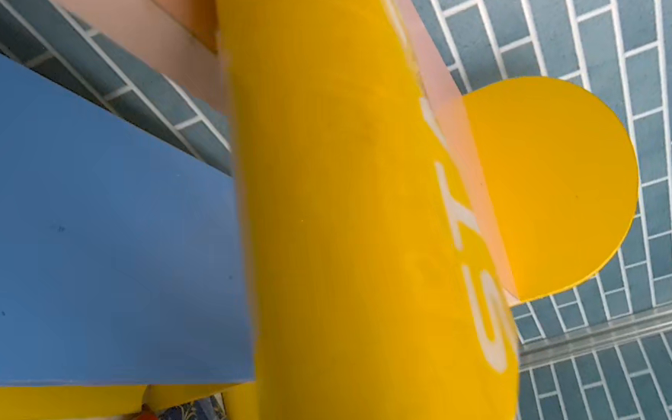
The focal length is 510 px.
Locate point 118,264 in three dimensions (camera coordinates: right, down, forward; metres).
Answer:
(-0.161, 0.036, 0.425)

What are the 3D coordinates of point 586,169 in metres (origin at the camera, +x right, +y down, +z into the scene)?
(0.224, -0.033, 0.429)

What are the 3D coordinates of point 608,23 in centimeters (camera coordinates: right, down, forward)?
(27.9, -17.7, 47.6)

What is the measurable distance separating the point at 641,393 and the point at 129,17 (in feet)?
3.256

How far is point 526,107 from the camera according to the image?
46.3 centimetres

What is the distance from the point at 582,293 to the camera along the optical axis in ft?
2.762

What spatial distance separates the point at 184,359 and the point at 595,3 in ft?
1.585

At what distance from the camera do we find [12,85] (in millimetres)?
384

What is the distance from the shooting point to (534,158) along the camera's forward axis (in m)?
0.451

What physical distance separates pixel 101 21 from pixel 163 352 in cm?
38.6

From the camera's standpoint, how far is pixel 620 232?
0.407 m

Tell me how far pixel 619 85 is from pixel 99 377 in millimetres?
550

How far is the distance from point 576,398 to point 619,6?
0.680m

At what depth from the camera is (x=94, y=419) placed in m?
0.538

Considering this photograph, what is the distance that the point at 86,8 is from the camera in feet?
0.293

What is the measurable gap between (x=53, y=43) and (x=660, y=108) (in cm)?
66.0

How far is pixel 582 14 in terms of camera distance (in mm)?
471

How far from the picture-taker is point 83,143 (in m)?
0.425

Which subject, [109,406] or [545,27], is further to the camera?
[109,406]
